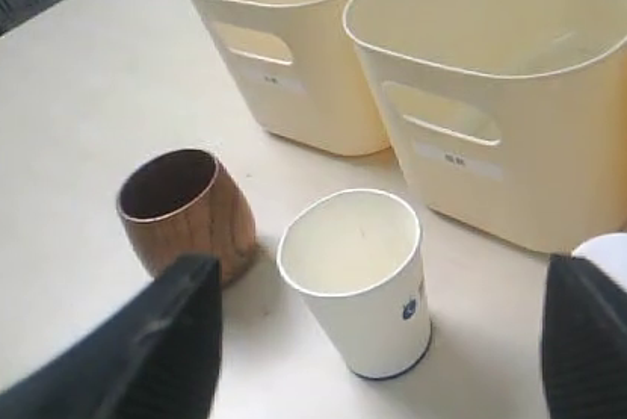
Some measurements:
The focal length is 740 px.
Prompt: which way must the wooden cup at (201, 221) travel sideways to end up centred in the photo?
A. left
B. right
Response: B

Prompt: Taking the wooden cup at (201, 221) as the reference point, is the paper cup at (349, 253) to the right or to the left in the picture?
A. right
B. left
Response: A

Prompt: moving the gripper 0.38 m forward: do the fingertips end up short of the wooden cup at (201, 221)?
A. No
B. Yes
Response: A

